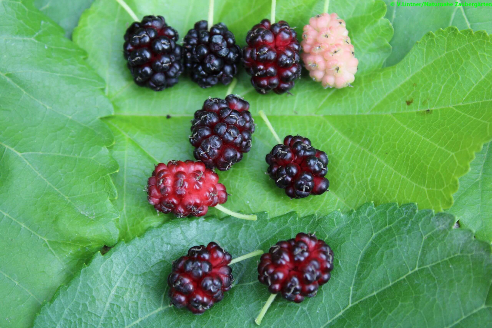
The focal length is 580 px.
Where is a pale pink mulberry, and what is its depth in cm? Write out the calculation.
Position in the image: (329, 51)
Opposite edges: (318, 15), (339, 87)
Size in pixels = √((339 − 318)² + (87 − 15)²) = 75 px
Real size ≈ 1.9 cm
Distance = focal length × real size / size in pixels = 580 × 1.9 / 75 = 14.7 cm
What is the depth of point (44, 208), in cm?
14.3
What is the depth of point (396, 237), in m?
0.140
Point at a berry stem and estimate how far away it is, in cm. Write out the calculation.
Position in the image: (236, 214)
Opposite edges: (215, 207), (256, 220)
Size in pixels = √((256 − 215)² + (220 − 207)²) = 43 px
Real size ≈ 1.1 cm
Distance = focal length × real size / size in pixels = 580 × 1.1 / 43 = 14.8 cm
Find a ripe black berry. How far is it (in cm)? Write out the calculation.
Position in the image: (222, 132)
Opposite edges: (210, 167), (233, 95)
Size in pixels = √((233 − 210)² + (167 − 95)²) = 76 px
Real size ≈ 1.9 cm
Distance = focal length × real size / size in pixels = 580 × 1.9 / 76 = 14.5 cm
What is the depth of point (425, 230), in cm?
13.9
